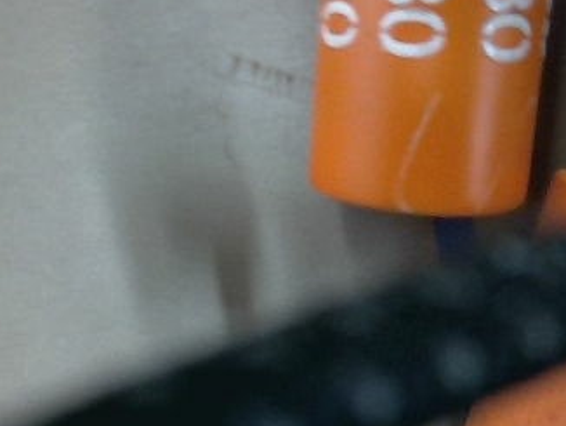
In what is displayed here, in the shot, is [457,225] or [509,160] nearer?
[509,160]

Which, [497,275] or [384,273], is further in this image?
[384,273]

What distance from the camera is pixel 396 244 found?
195 millimetres

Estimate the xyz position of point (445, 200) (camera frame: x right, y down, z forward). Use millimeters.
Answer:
(30, -2, 147)

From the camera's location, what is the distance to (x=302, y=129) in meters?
0.19

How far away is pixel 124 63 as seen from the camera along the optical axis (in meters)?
0.19

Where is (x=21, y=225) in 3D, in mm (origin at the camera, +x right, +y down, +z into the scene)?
(-62, 3, 199)

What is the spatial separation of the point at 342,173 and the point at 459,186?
0.073 ft

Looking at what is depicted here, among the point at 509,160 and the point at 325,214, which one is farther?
the point at 325,214

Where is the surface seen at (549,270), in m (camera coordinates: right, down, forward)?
(0.053, 0.011, 0.156)

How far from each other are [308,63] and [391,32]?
4.6 cm

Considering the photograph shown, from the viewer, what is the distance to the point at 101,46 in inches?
7.43

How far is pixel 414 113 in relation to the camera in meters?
0.14

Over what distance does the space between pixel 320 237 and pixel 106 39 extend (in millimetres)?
68

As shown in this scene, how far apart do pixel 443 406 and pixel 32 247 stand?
10.6 centimetres

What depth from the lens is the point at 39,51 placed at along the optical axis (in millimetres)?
190

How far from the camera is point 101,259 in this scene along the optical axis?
200mm

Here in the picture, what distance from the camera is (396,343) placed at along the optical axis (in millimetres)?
151

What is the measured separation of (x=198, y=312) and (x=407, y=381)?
0.07m

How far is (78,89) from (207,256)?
1.93 inches

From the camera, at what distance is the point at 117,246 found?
19.9cm
